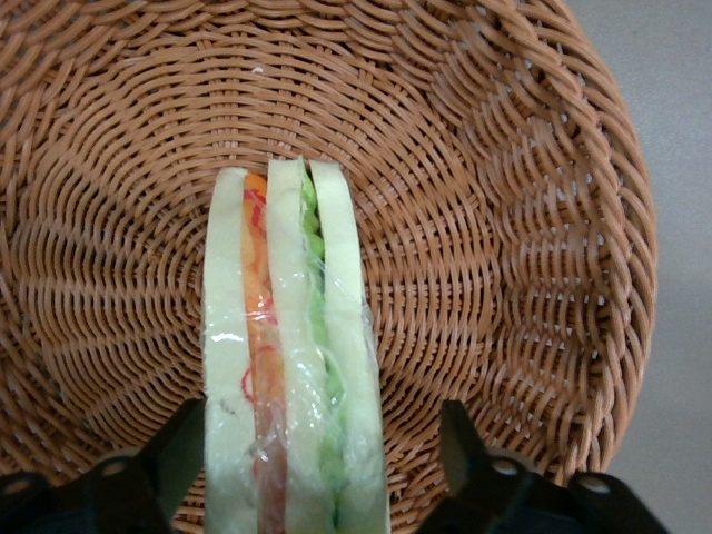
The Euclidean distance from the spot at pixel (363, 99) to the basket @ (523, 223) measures 8.0 centimeters.
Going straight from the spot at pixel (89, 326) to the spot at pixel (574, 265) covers 20.5 centimeters.
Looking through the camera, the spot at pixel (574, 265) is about 15.2 centimeters away.
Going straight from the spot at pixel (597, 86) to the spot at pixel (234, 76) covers 13.0 centimeters.
